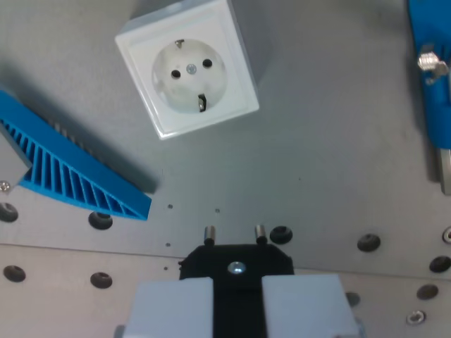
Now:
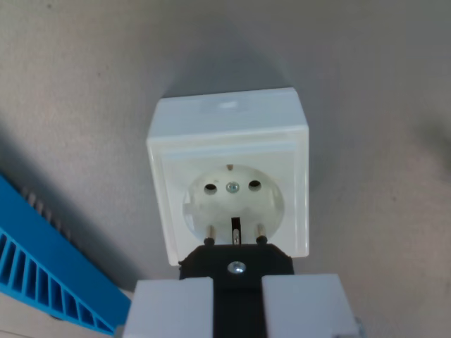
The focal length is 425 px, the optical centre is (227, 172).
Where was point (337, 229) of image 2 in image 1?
[296, 102]
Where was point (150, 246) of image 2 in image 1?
[154, 150]
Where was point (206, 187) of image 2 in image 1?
[172, 74]
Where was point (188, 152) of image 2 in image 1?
[145, 39]
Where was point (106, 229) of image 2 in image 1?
[117, 142]
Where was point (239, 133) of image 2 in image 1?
[178, 15]
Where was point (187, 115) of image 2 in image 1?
[145, 20]
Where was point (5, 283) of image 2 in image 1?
[49, 188]
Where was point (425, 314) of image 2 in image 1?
[393, 165]
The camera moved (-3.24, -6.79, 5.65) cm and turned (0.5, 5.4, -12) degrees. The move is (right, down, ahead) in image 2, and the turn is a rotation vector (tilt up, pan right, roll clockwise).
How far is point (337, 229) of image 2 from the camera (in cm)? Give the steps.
Same point in image 1: (296, 102)
Lens distortion: small
With the camera's turn undone = (296, 102) rotated by (-0.5, -5.4, 12) degrees = (268, 118)
Shift in y = 118 - 229 = -111 px
Pixels from centre = 118 - 172 = -54 px
Depth = (focal length × move down - pixels from centre × move ahead) / shift = (425 × (-6.79) - (-54) × 5.65) / (-111) = (-2885.75 - (-305.1)) / (-111) = -2580.65 / (-111) = 23.2 cm
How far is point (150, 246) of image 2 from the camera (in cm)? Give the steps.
Same point in image 1: (154, 150)
Lens distortion: small
With the camera's turn undone = (154, 150) rotated by (-0.5, -5.4, 12) degrees = (118, 134)
Shift in y = 134 - 246 = -112 px
Pixels from centre = 134 - 172 = -38 px
Depth = (focal length × move down - pixels from centre × move ahead) / shift = (425 × (-6.79) - (-38) × 5.65) / (-112) = (-2885.75 - (-214.7)) / (-112) = -2671.05 / (-112) = 23.8 cm
